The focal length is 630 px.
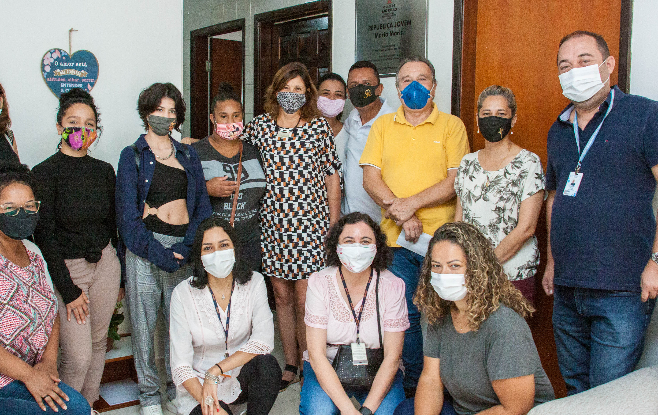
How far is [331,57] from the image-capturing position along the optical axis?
13.5 ft

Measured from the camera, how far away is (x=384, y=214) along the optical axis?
2881 millimetres

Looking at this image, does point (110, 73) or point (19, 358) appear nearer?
point (19, 358)

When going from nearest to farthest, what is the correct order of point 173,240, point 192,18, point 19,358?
point 19,358 < point 173,240 < point 192,18

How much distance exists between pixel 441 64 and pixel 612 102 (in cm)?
127

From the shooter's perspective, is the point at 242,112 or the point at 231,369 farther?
the point at 242,112

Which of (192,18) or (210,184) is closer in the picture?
(210,184)

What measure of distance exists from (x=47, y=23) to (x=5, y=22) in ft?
0.64

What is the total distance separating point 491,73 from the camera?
3.28 meters

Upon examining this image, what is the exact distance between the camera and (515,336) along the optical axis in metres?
1.97

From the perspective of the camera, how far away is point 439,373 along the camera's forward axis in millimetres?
2196

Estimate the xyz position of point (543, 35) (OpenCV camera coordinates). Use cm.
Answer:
(102, -82, 306)

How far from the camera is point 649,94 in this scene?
8.44ft

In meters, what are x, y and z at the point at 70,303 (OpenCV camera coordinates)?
(-1.08, 0.40, 2.56)

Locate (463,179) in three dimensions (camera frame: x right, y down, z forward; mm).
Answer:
(565, -117, 2672)

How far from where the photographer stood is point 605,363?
225 cm

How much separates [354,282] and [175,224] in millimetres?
863

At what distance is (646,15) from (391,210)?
4.24 feet

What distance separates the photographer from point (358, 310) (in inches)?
99.1

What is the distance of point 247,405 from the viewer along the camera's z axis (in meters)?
2.48

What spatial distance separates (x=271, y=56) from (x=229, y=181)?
1981 mm

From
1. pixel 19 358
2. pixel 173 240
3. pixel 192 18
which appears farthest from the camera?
pixel 192 18

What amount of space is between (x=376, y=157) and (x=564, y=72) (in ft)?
3.04
